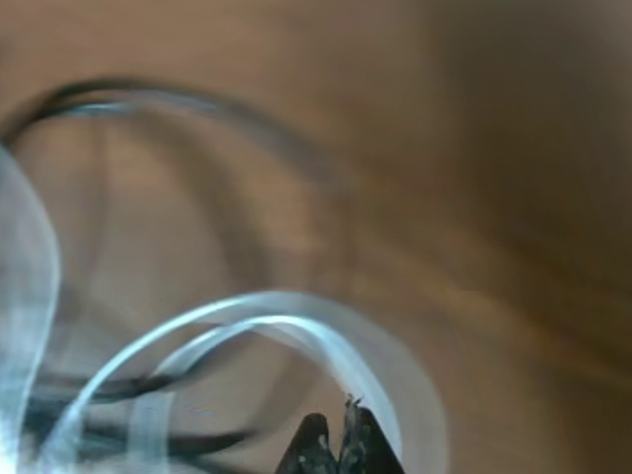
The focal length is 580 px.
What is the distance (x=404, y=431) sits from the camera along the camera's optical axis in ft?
0.845

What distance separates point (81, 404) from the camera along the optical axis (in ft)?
0.768

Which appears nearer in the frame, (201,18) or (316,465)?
(316,465)

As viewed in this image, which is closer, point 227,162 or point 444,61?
point 227,162

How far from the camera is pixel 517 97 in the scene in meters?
0.278

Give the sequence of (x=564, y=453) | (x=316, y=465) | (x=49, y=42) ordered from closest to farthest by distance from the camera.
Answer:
(x=316, y=465) < (x=49, y=42) < (x=564, y=453)

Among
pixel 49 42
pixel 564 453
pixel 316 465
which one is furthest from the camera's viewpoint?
pixel 564 453

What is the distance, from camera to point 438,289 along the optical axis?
10.43 inches

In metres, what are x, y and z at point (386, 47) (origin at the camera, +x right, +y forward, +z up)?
(0.032, 0.268, 0.086)

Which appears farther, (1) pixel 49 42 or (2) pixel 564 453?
(2) pixel 564 453

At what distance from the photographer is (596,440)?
0.899ft

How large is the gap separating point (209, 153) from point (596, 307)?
0.197 meters

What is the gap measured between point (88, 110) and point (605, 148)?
23.9cm

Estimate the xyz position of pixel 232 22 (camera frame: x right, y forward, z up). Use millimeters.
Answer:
(-36, 256, 92)

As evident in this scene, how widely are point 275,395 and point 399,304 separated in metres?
0.068

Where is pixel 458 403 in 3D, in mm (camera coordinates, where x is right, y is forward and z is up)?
(66, 263, -76)

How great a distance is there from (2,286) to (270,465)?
0.132 m

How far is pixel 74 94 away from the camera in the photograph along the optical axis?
242 millimetres

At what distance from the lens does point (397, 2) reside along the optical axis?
27.0cm

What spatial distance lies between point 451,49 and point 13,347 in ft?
0.753

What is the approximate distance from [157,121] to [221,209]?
0.148ft

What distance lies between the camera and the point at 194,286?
24.6 cm

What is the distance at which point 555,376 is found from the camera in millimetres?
272
